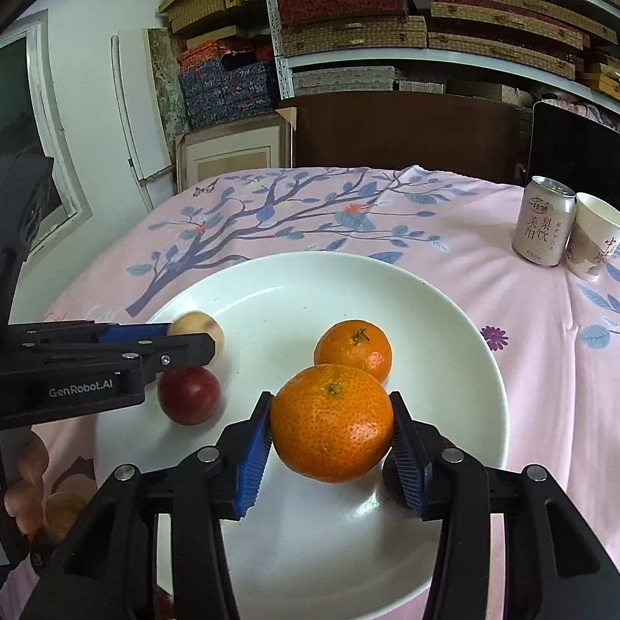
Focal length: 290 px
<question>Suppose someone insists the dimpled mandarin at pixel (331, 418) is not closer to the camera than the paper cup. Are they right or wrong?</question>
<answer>wrong</answer>
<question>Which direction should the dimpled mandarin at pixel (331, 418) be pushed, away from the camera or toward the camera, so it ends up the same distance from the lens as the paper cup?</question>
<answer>away from the camera</answer>
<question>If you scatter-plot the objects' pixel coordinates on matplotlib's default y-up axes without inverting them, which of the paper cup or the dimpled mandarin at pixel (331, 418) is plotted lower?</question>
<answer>the paper cup</answer>
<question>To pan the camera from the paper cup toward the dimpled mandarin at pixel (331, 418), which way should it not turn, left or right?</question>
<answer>right</answer>
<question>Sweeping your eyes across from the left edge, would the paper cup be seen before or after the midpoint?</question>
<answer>after</answer>
